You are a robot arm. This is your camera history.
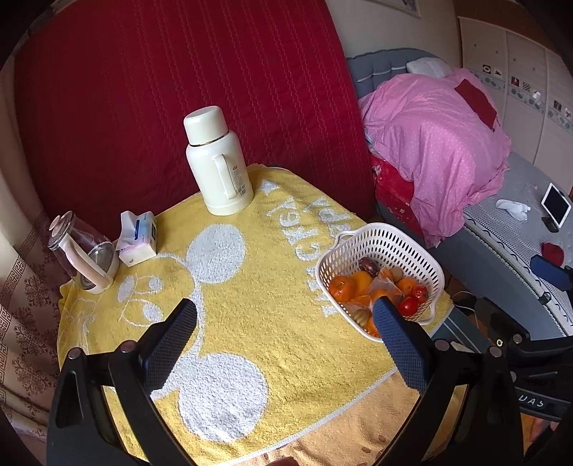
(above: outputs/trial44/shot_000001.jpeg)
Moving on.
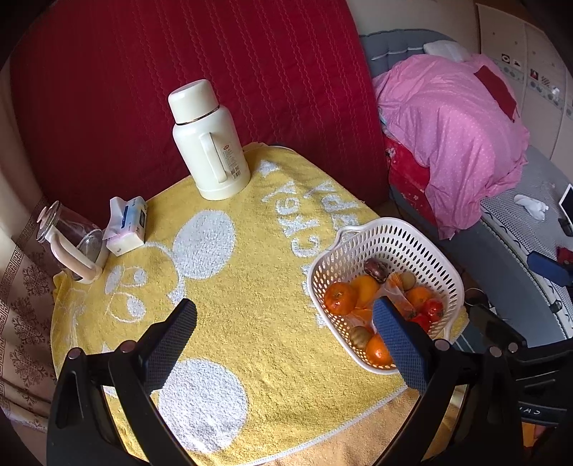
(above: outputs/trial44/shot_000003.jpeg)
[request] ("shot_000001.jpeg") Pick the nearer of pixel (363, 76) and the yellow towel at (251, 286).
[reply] The yellow towel at (251, 286).
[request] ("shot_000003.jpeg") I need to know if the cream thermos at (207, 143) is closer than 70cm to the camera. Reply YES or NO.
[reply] YES.
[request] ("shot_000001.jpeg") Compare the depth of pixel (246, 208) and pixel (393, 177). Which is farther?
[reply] Pixel (393, 177).
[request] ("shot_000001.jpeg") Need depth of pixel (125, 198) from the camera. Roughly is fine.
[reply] 80cm.
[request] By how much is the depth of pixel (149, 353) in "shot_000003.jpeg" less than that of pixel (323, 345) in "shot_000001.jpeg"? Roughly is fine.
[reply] 23cm.
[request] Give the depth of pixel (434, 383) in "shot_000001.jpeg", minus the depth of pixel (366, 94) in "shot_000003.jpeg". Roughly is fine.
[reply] -87cm.
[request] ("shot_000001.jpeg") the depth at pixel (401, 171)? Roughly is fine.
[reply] 109cm.
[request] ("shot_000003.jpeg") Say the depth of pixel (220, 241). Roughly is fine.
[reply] 38cm.
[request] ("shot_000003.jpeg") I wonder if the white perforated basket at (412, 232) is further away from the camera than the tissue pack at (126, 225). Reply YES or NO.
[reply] NO.
